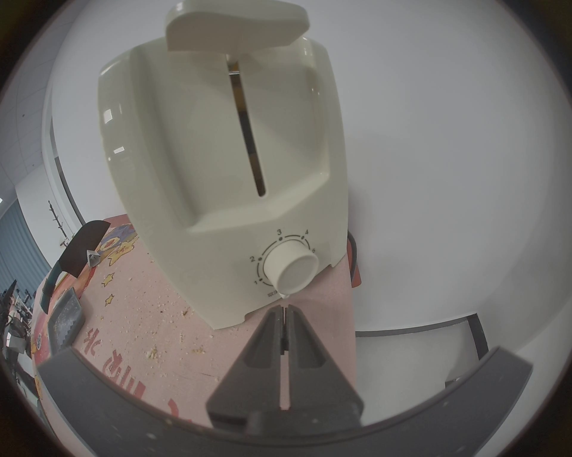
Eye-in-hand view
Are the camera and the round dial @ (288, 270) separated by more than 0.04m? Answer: yes
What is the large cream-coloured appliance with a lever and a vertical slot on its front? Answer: Toaster
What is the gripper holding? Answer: Nothing, its jaws look empty.
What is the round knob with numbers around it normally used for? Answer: It is used to choose a setting on the appliance.
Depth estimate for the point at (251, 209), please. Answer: 0.070m
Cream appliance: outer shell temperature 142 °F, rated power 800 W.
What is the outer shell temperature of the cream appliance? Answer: 142 °F
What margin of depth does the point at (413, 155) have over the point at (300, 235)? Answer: 0.117m
